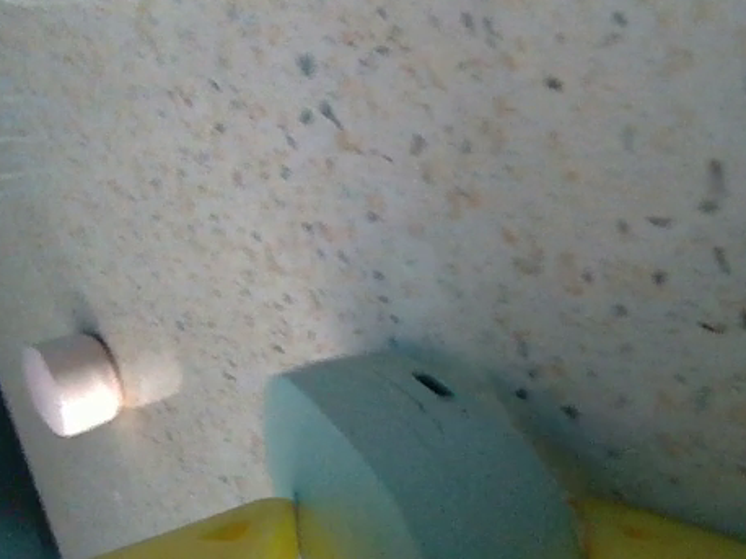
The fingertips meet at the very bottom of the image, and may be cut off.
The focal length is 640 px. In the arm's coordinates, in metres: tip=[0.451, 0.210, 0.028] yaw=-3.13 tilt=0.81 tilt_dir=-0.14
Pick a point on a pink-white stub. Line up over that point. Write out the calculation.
Pink-white stub: at (74, 383)
Spot straight below the gripper: (430, 532)
Gap right in the image ≈ -0.202 m
Gap up in the image ≈ -0.051 m (measured in the arm's xy plane; from this camera angle, the point appears above the landing spot)
Image right, in the arm's axes = (cos(yaw), sin(yaw)) = (cos(-3.13), sin(-3.13)) = (-1.000, -0.012)
Image up, in the arm's axes = (-sin(yaw), cos(yaw)) = (0.012, -1.000)
Move = gap right × image right + gap up × image up = -0.202 × (-1.000, -0.012) + (-0.051) × (0.012, -1.000) = (0.201, 0.053) m
Goal = tip + move = (0.451, 0.210) + (0.201, 0.053) = (0.652, 0.263) m
Distance to move = √(0.201² + 0.053²) = 0.208 m
Lined up to begin with (within 0.02 m)? 0.208 ≥ 0.02, so no
